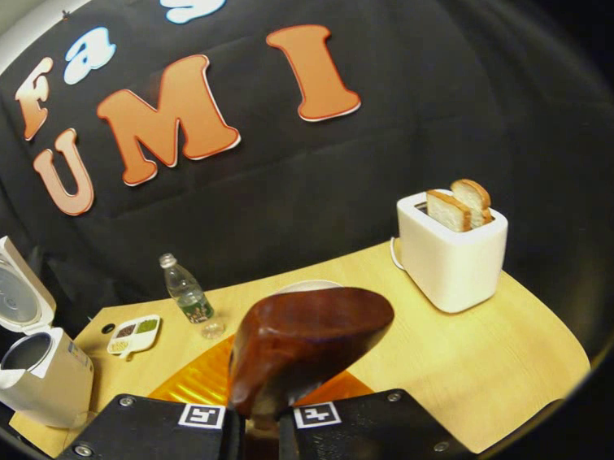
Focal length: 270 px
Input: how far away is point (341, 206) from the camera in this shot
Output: 691 mm
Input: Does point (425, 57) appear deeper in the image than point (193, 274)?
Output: No
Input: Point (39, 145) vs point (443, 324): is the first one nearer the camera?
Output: No
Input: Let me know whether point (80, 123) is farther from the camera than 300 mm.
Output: Yes
